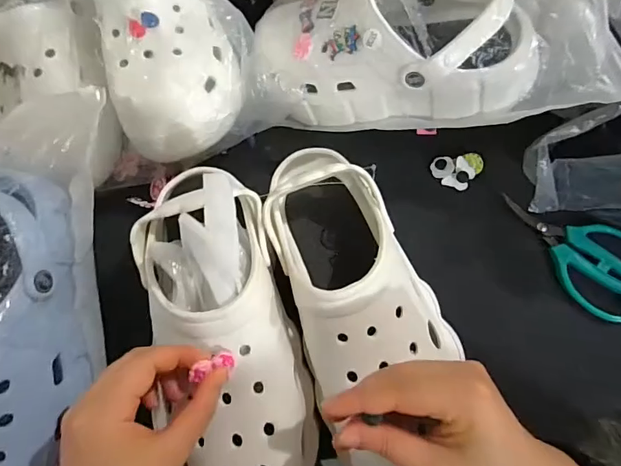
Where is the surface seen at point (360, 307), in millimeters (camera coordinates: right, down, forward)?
(35, 51, 299)

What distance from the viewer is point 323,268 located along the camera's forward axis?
362mm

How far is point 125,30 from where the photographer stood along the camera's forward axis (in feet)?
1.19

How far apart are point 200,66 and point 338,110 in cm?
12.8

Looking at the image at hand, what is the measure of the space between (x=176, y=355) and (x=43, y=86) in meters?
0.27

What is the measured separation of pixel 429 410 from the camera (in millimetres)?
237

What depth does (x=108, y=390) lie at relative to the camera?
251mm

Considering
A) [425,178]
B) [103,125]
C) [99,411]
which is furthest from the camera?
[425,178]

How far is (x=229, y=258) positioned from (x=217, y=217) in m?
0.03

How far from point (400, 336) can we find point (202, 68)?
0.913 feet

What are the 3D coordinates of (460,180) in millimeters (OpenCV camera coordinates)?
(148, -51, 416)

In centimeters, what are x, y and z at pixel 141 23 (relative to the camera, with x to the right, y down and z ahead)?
(-14.2, -17.8, 36.5)

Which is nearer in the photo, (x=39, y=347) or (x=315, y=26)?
(x=39, y=347)

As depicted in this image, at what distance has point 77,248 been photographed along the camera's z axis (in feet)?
1.15

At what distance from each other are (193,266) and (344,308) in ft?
0.35

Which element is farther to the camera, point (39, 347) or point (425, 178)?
point (425, 178)

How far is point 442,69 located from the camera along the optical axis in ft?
1.05

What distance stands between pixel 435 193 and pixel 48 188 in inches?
13.21

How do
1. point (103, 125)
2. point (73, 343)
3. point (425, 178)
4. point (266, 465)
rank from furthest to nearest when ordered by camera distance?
point (425, 178), point (103, 125), point (73, 343), point (266, 465)

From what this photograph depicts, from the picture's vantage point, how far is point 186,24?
1.244 ft

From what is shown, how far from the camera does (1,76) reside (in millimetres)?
375

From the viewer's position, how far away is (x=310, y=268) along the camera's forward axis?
1.186 feet
